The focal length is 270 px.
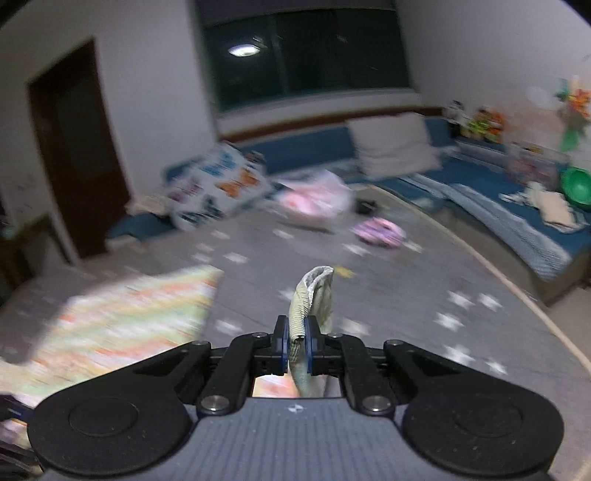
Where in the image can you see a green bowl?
(577, 182)

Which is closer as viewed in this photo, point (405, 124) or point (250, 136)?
point (405, 124)

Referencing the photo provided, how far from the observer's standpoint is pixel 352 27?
6.609 ft

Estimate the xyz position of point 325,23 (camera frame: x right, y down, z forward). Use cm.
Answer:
(29.7, -229.8, 197.5)

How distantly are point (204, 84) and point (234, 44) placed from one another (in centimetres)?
76.4

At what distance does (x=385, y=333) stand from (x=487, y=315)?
117 mm

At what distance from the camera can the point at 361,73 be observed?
2.276m

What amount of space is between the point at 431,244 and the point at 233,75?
8.386 feet

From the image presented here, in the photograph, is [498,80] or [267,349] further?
[498,80]

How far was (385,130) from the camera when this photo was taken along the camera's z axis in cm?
169.4

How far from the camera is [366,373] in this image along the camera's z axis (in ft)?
0.228

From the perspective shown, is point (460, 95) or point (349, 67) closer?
point (460, 95)

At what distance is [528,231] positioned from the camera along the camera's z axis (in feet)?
2.761

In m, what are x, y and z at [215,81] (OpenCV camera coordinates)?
(-0.741, -1.628, 2.122)

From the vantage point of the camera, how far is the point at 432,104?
2.150 metres

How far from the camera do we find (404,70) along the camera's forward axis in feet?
7.451

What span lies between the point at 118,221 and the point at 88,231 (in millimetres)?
386

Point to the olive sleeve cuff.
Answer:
[312, 296]

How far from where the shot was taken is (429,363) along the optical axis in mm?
73
